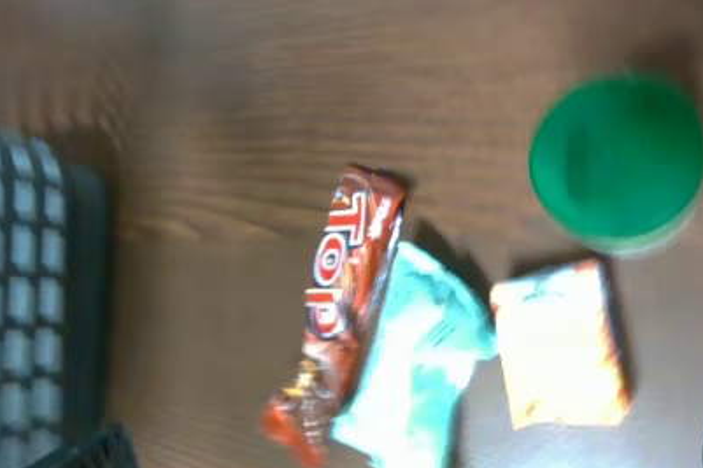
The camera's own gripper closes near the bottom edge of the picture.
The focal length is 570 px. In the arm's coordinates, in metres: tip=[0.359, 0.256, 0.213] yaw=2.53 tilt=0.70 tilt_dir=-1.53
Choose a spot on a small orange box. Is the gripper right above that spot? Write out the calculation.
Small orange box: at (558, 344)
Going straight down, the gripper lands at: (600, 369)
Error right in the picture ≈ -0.019 m
Error up in the picture ≈ 0.011 m
Picture right, in the arm's axes = (cos(yaw), sin(yaw)) = (cos(2.53), sin(2.53)) = (-0.819, 0.574)
Picture up, in the arm's axes = (-sin(yaw), cos(yaw)) = (-0.574, -0.819)
Move = error right × picture right + error up × picture up = -0.019 × (-0.819, 0.574) + 0.011 × (-0.574, -0.819) = (0.009, -0.020) m
Goal = tip + move = (0.359, 0.256) + (0.009, -0.020) = (0.368, 0.236) m
Length of the move = √(0.009² + (-0.020)²) = 0.022 m
Lined up (within 0.02 m)? 0.022 ≥ 0.02, so no
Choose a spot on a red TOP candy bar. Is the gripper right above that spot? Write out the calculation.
Red TOP candy bar: at (347, 298)
Going straight down, the gripper lands at: (600, 369)
Error right in the picture ≈ -0.145 m
Error up in the picture ≈ 0.035 m
Picture right, in the arm's axes = (cos(yaw), sin(yaw)) = (cos(2.53), sin(2.53)) = (-0.819, 0.574)
Picture up, in the arm's axes = (-sin(yaw), cos(yaw)) = (-0.574, -0.819)
Move = error right × picture right + error up × picture up = -0.145 × (-0.819, 0.574) + 0.035 × (-0.574, -0.819) = (0.099, -0.112) m
Goal = tip + move = (0.359, 0.256) + (0.099, -0.112) = (0.458, 0.144) m
Length of the move = √(0.099² + (-0.112)²) = 0.149 m
Lined up (within 0.02 m)? 0.149 ≥ 0.02, so no
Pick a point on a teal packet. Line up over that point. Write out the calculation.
Teal packet: at (414, 361)
Going straight down, the gripper lands at: (600, 369)
Error right in the picture ≈ -0.088 m
Error up in the picture ≈ 0.002 m
Picture right, in the arm's axes = (cos(yaw), sin(yaw)) = (cos(2.53), sin(2.53)) = (-0.819, 0.574)
Picture up, in the arm's axes = (-sin(yaw), cos(yaw)) = (-0.574, -0.819)
Move = error right × picture right + error up × picture up = -0.088 × (-0.819, 0.574) + 0.002 × (-0.574, -0.819) = (0.071, -0.052) m
Goal = tip + move = (0.359, 0.256) + (0.071, -0.052) = (0.430, 0.204) m
Length of the move = √(0.071² + (-0.052)²) = 0.088 m
Lined up before moving (within 0.02 m)? 0.088 ≥ 0.02, so no
